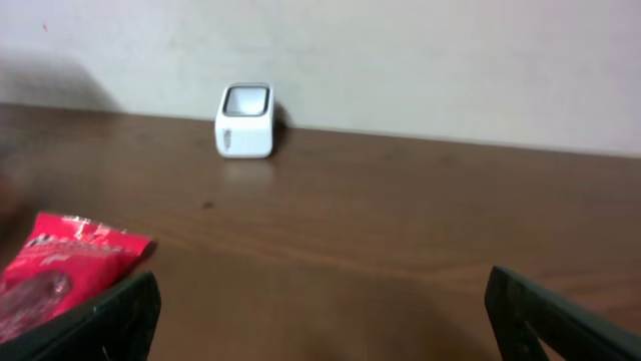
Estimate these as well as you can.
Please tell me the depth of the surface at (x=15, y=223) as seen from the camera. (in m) 0.377
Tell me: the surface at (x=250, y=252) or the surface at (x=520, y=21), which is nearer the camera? surface at (x=250, y=252)
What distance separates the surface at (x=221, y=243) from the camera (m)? 0.352
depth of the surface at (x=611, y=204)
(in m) 0.427
